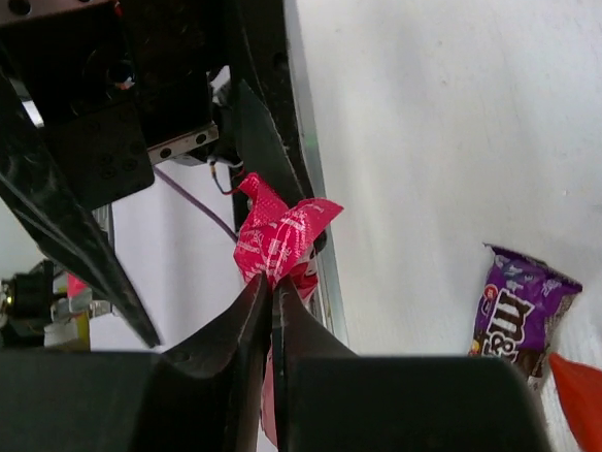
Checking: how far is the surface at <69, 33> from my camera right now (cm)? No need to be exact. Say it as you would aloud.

fourteen centimetres

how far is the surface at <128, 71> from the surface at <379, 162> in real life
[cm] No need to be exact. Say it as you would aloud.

twenty-four centimetres

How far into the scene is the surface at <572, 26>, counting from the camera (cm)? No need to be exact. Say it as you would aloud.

twenty-six centimetres

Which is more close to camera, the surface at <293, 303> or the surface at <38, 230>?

the surface at <293, 303>

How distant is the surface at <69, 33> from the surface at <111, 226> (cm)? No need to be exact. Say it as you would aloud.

seventy-two centimetres

